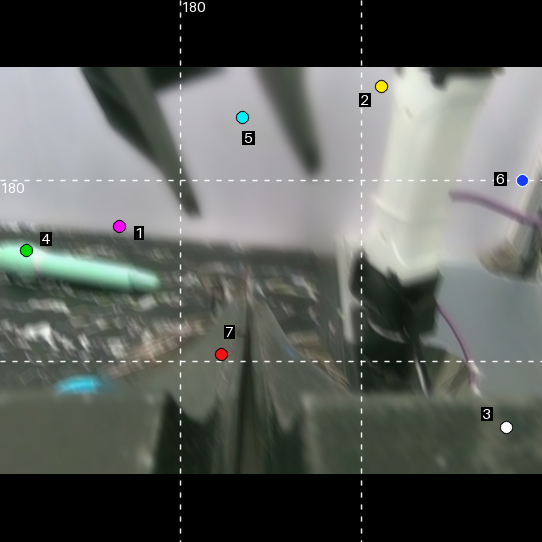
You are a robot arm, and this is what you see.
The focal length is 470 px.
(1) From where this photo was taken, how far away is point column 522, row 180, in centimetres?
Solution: around 73.7 cm
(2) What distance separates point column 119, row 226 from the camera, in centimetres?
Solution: around 82.1 cm
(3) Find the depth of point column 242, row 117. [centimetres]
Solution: around 70.4 cm
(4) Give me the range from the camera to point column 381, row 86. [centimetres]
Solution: around 67.1 cm
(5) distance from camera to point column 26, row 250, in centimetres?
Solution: around 65.6 cm
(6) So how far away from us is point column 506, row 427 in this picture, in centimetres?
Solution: around 3.3 cm
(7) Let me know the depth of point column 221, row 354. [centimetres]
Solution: around 9.7 cm
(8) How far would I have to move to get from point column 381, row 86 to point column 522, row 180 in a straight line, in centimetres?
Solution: around 27.3 cm
